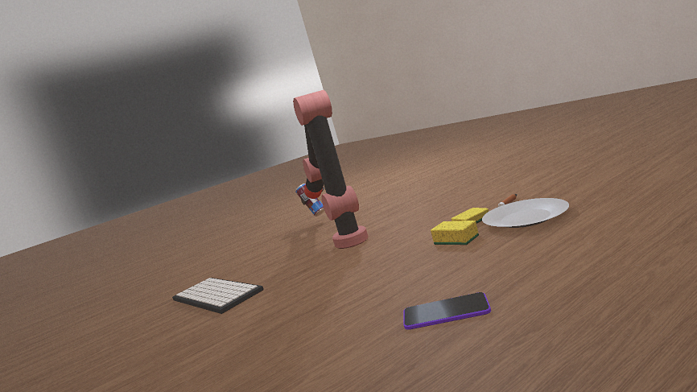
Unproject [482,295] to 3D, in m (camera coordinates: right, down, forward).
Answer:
(0.238, 0.176, 0.797)

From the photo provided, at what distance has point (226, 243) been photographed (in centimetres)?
190.4

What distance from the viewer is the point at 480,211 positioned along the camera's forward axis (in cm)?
122.6

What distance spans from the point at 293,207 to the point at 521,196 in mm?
1255

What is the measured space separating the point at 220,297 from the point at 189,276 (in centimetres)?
42.6

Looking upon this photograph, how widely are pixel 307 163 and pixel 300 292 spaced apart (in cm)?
51.9

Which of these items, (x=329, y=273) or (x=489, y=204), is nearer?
(x=329, y=273)

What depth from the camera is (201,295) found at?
4.048 ft

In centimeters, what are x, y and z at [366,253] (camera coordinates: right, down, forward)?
(5.0, 15.8, 123.9)

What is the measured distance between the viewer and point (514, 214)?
1.186m

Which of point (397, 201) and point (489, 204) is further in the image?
point (397, 201)

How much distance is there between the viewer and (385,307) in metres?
0.877

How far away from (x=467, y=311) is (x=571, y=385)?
0.236 m

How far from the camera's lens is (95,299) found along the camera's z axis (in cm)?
161.5

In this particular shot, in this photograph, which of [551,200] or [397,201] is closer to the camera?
[551,200]

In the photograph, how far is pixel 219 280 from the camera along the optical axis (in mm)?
1332

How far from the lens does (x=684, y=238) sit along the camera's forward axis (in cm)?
80.4
